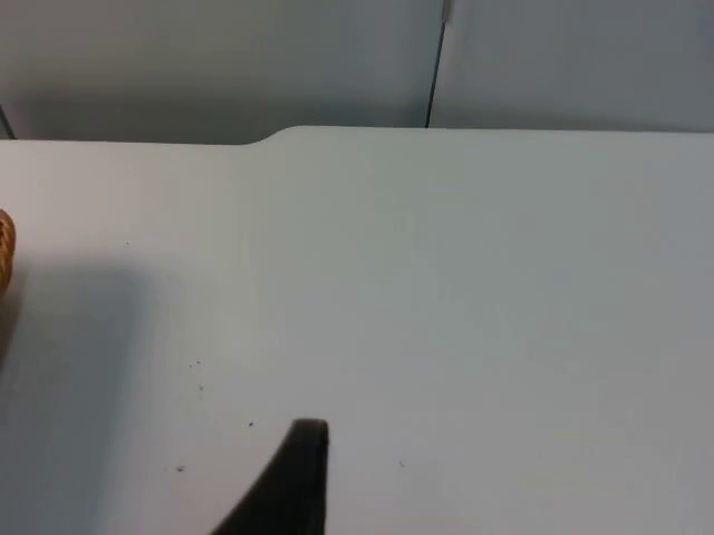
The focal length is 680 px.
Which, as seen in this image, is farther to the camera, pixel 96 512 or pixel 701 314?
pixel 701 314

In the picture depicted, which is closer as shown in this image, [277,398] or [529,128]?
[277,398]

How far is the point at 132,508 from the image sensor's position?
0.404 metres

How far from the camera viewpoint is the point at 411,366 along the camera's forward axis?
1.554 feet

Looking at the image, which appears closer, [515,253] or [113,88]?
[515,253]

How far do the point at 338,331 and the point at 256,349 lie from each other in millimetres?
60

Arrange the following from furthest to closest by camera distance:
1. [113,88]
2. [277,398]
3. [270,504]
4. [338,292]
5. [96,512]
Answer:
1. [113,88]
2. [338,292]
3. [277,398]
4. [96,512]
5. [270,504]

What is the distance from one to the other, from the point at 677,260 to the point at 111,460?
445mm

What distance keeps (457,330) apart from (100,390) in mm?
249

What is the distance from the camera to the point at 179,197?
22.42 inches

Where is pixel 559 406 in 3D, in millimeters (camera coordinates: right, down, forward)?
(137, 80, 459)

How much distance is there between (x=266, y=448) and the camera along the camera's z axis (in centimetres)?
43.1

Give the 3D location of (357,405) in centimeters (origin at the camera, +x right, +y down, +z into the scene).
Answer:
(0.1, 7.9, 45.3)

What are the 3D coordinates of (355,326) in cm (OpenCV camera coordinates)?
(0.0, 2.8, 49.4)

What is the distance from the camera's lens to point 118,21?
594mm

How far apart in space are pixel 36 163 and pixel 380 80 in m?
0.314

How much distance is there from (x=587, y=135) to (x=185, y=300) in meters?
0.400

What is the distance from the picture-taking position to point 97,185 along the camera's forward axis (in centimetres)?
57.4

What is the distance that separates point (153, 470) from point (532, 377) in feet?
0.842

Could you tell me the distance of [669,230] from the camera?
1.861ft

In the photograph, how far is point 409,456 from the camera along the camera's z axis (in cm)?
43.1

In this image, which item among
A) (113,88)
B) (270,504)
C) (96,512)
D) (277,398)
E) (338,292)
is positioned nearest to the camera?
(270,504)

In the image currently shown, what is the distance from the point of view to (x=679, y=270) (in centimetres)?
54.0
